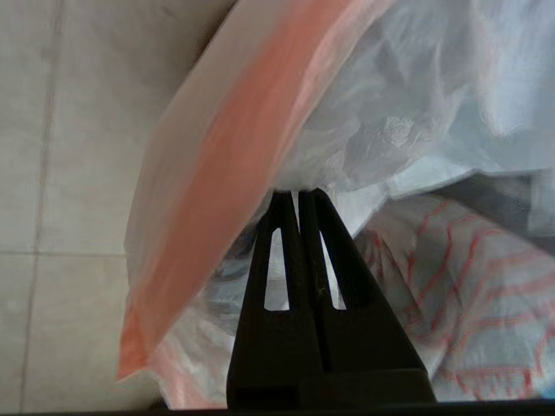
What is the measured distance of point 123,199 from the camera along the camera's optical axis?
0.38 m

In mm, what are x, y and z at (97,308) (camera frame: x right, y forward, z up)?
(-213, 430, -119)

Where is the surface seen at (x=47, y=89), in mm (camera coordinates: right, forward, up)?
(-191, 301, 98)

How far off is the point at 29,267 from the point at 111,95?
7.79 inches

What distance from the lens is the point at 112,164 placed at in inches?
13.97

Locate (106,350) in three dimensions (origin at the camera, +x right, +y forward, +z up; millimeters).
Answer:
(-221, 469, -184)

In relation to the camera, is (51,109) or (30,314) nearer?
(51,109)

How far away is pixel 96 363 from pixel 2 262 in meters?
0.19

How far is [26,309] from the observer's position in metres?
0.39

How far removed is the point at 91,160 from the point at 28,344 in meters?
0.24

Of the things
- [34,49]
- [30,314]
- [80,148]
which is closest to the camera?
[34,49]

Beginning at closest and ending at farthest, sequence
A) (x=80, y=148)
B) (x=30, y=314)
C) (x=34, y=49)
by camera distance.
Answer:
(x=34, y=49) < (x=80, y=148) < (x=30, y=314)

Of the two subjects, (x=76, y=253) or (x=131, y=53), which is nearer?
(x=131, y=53)

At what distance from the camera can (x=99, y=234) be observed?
38.4cm

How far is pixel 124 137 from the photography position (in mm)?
348

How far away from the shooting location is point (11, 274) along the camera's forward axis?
14.39 inches

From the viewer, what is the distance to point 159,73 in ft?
1.09

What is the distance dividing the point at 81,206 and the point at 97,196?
1.9 centimetres

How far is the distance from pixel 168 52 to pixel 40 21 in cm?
9.9

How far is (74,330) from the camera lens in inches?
17.03

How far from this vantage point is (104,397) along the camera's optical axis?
0.51 meters

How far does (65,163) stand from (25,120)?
48 mm

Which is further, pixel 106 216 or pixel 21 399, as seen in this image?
pixel 21 399
